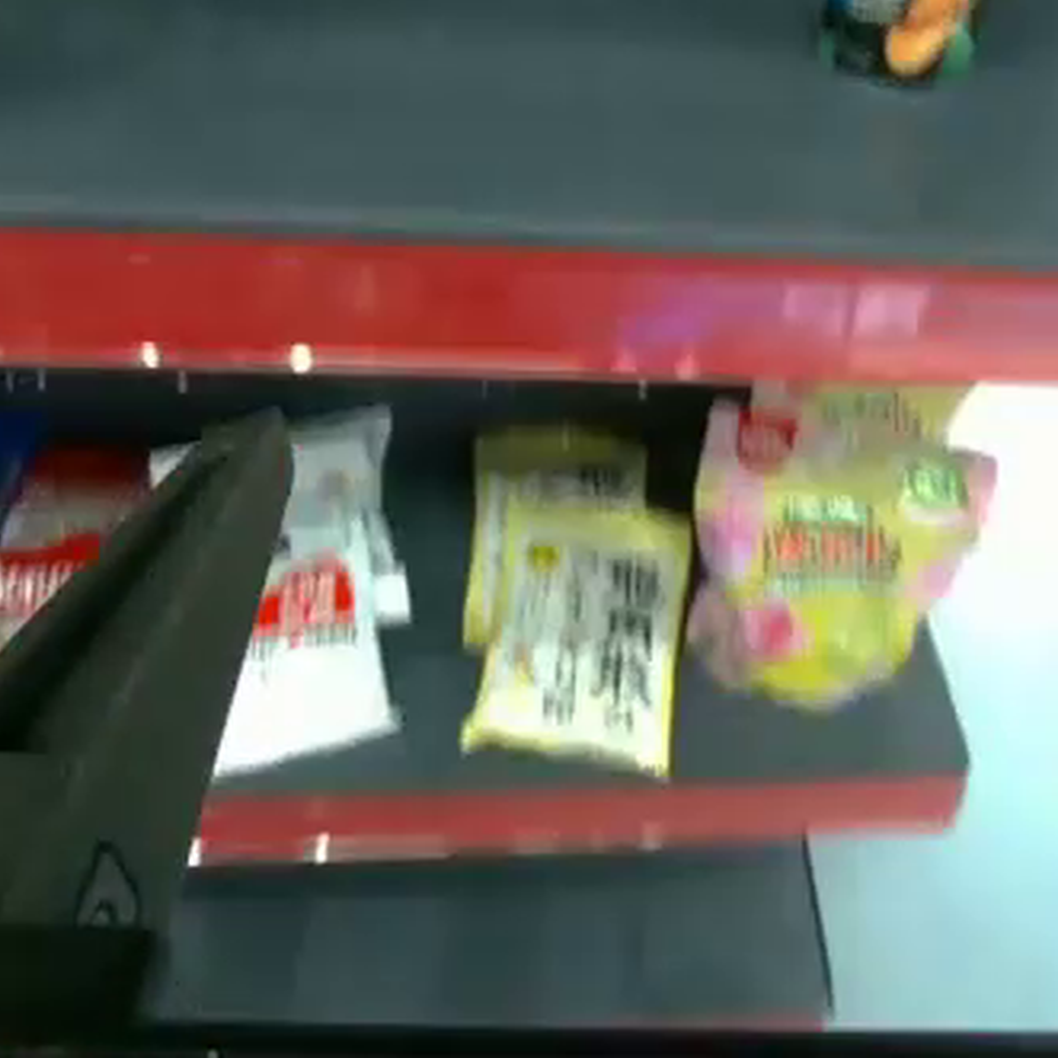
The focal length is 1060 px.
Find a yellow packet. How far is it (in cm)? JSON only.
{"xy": [580, 663], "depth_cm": 69.9}
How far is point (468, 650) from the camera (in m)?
0.722
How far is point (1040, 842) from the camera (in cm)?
134.3
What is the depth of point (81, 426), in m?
0.800
